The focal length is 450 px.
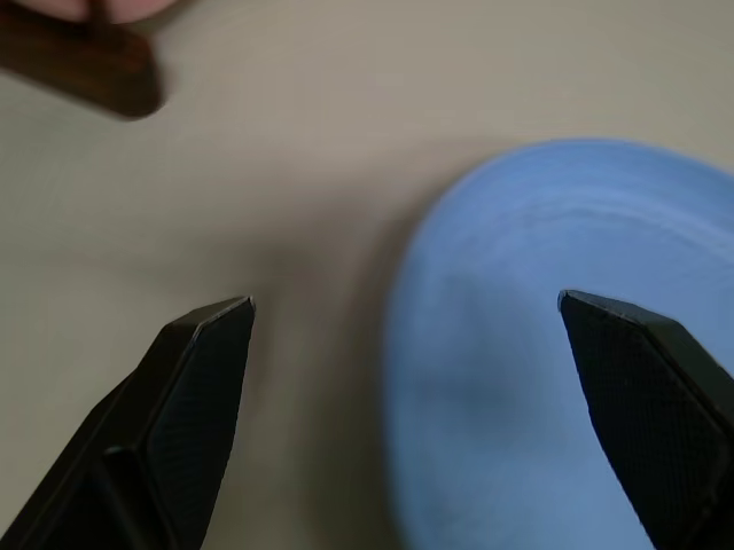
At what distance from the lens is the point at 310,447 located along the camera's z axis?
0.11 m

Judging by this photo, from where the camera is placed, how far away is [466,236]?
0.485 ft

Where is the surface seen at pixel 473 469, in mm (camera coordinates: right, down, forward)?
(27, 48, 110)

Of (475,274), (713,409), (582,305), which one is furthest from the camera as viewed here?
(475,274)

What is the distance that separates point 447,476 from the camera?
0.359ft

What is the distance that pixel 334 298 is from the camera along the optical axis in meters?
0.14

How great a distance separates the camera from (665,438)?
0.222 feet

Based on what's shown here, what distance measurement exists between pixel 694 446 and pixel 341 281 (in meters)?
0.10

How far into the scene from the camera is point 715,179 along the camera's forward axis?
7.35 inches

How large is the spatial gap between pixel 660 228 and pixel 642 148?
0.109ft

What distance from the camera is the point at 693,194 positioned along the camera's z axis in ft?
0.61

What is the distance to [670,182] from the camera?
0.19m

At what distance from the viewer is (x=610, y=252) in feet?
0.55

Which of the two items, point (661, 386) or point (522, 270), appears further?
point (522, 270)

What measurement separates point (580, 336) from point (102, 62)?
16.3cm

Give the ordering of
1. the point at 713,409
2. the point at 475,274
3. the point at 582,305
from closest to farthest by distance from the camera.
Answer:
the point at 713,409 → the point at 582,305 → the point at 475,274

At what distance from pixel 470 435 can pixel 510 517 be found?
20 mm

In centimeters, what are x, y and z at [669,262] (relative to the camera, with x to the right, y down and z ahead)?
(11.9, -0.5, 17.3)

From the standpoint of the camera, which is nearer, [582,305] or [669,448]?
[669,448]

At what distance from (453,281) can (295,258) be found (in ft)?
0.16

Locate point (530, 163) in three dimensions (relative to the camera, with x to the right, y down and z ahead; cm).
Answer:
(6.1, -4.0, 16.1)

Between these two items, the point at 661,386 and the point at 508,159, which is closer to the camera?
the point at 661,386

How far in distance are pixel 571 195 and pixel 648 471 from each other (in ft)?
0.40
